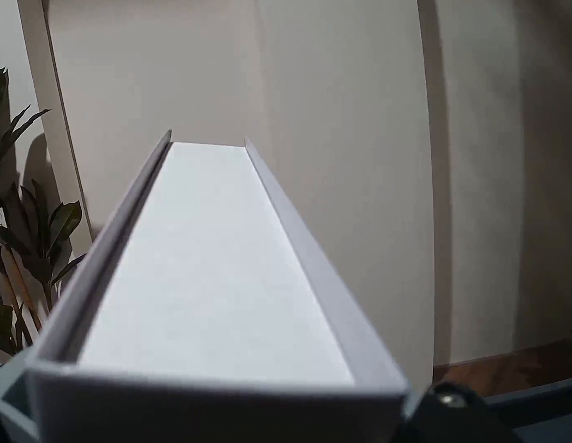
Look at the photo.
As far as I can tell, point 115,86 is 4.6 feet from the camera.
From the lens, point 304,108 is about 4.3 feet away.
The distance from the camera to point 496,40 is 4.9 feet.
The distance between the lens and point 546,255 is 5.7 feet.
The real-world distance between point 115,86 and point 304,108 is approximately 2.4 feet.
From where the picture was taken, point 313,175 is about 4.5 feet away.
As far as I can tell, point 548,231 is 5.6 feet from the camera.
From the viewpoint of this photo, point 35,19 is 4.0 feet away.
